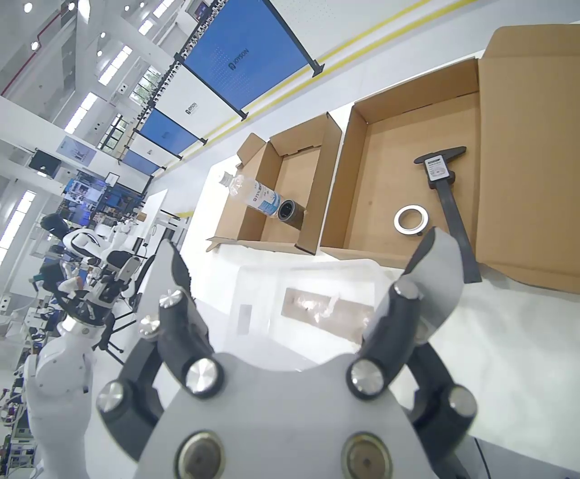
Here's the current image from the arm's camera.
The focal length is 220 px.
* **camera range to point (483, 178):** 24.5 centimeters
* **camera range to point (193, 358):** 6.5 centimeters
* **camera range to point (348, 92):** 183.9 centimeters
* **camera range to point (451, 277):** 8.3 centimeters
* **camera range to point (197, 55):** 254.1 centimeters
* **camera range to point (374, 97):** 41.3 centimeters
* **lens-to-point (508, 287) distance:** 24.4 centimeters
